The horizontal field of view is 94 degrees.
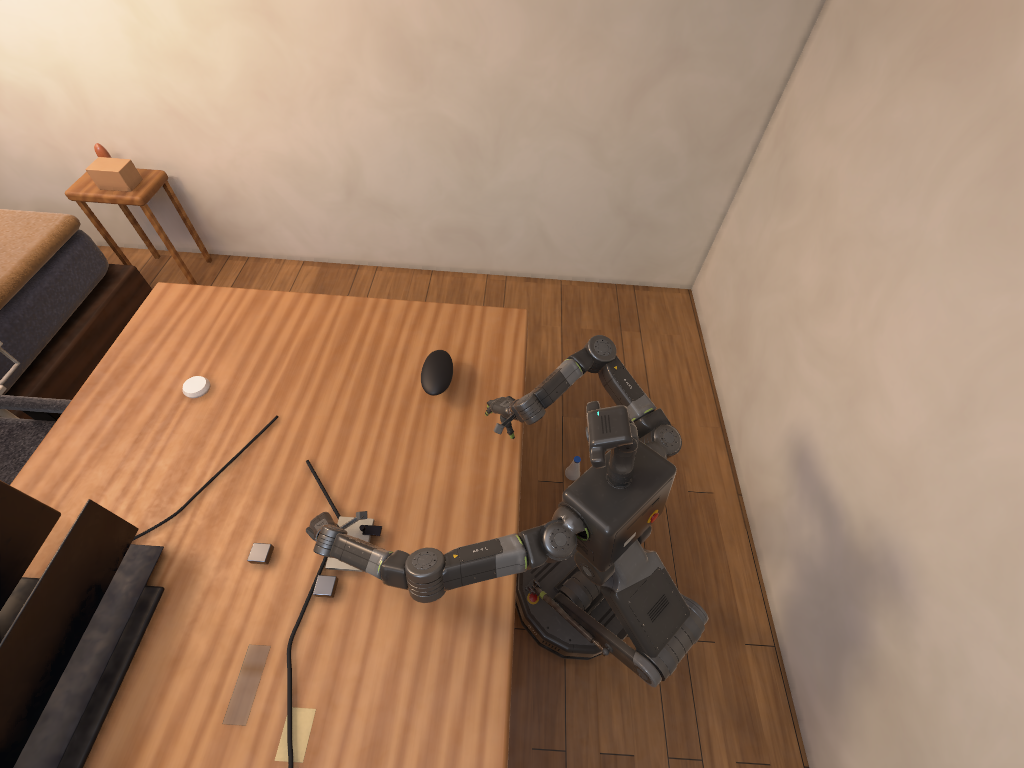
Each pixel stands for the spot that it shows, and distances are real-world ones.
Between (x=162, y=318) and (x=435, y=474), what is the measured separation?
54.62 inches

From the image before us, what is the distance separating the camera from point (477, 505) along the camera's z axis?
1.59 meters

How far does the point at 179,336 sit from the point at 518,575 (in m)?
1.70

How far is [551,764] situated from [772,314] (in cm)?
214.4

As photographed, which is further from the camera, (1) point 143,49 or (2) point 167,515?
(1) point 143,49

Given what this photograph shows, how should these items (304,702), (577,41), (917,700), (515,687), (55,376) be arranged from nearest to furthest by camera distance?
(304,702), (917,700), (515,687), (577,41), (55,376)

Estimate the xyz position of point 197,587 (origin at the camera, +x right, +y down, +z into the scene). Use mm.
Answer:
(-921, 596, 1403)

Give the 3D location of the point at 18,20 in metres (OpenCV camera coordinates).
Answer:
(-2.360, -1.739, 2.290)

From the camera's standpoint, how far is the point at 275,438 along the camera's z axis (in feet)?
5.59

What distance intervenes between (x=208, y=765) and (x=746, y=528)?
2.26m

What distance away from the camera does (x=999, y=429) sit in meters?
1.21

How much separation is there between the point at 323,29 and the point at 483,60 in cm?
75.8

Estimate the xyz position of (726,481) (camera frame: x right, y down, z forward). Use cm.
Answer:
(112.9, 51.3, 252.0)

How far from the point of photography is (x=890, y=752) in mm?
1466

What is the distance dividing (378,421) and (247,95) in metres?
2.02

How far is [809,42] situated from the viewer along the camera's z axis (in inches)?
85.31

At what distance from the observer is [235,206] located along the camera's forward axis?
3055 millimetres

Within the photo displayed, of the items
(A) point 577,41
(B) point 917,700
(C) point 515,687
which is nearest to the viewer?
(B) point 917,700

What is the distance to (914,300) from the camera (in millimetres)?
1497

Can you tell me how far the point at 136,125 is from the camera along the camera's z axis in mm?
2668

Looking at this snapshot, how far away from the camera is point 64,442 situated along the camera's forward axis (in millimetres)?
1655

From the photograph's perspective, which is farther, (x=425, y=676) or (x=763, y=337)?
(x=763, y=337)

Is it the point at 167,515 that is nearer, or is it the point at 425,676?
the point at 425,676
